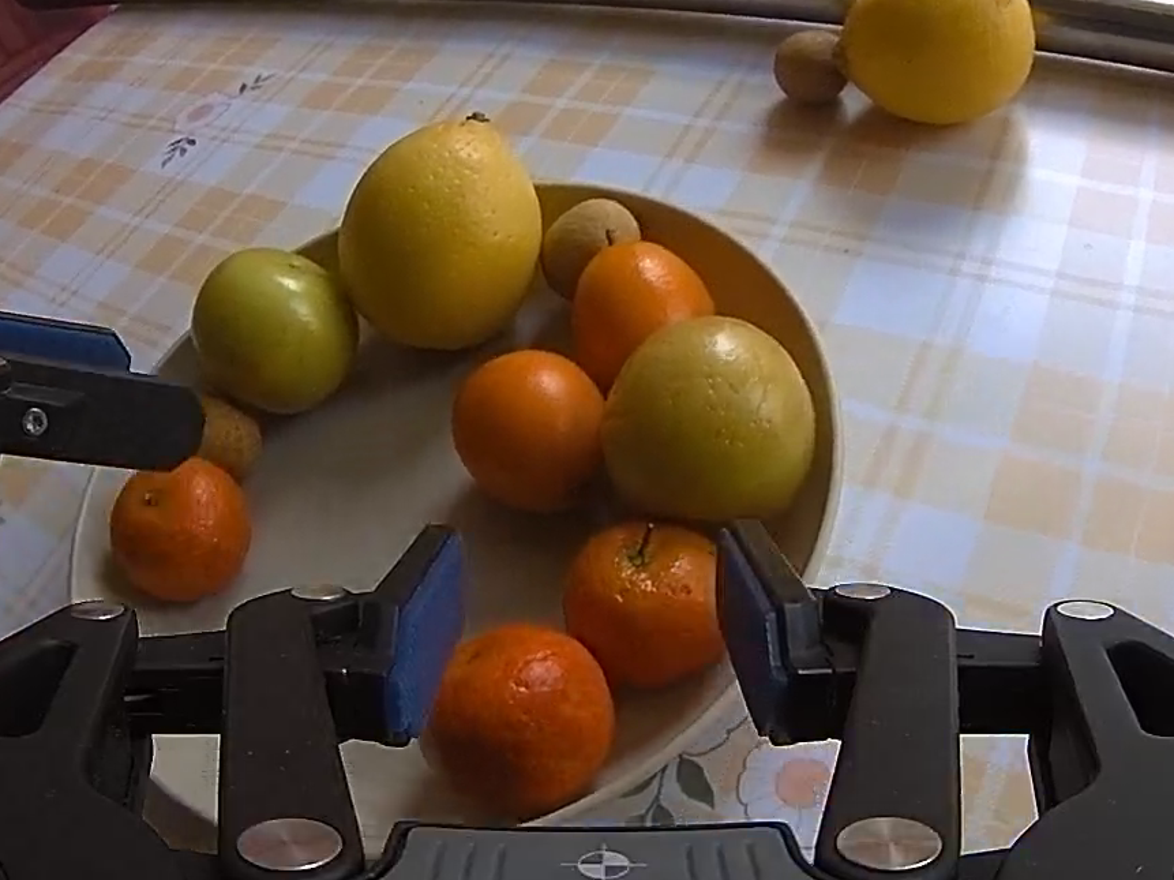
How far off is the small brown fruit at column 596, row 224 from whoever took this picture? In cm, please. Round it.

It's about 28 centimetres away.

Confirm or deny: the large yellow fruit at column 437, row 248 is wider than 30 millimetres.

yes

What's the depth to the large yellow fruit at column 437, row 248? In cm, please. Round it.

Close to 26 centimetres.

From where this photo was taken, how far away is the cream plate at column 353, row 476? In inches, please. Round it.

Depth: 11 inches.

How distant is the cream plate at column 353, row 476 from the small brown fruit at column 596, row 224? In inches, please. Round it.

roughly 4 inches

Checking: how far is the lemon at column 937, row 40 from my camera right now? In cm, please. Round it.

Somewhere near 29 centimetres.

